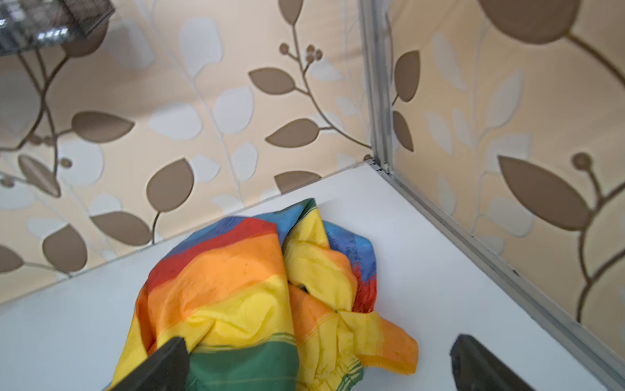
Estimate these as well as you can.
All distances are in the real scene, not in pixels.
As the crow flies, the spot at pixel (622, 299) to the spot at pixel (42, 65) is twenty-nine inches.
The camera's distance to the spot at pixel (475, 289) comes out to twelve inches.
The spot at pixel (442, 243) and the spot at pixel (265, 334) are ten inches apart.
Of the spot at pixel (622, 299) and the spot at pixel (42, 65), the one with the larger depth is the spot at pixel (42, 65).
